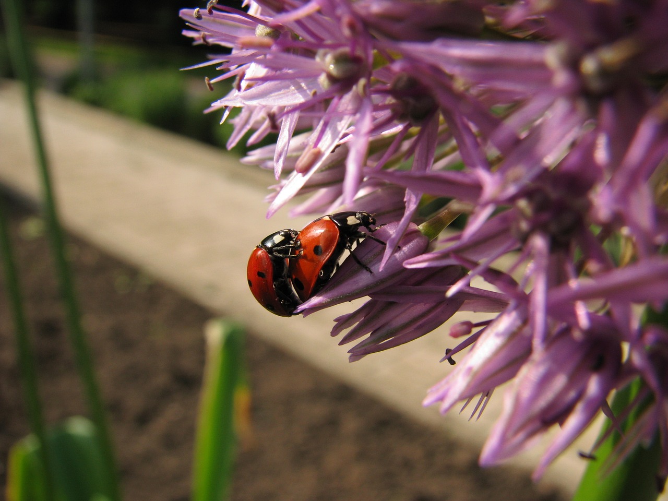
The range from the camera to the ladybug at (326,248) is 71 millimeters.
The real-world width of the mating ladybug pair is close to 5 millimeters.
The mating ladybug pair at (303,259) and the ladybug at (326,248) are 2 millimeters apart.
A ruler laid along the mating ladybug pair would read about 10 millimeters.
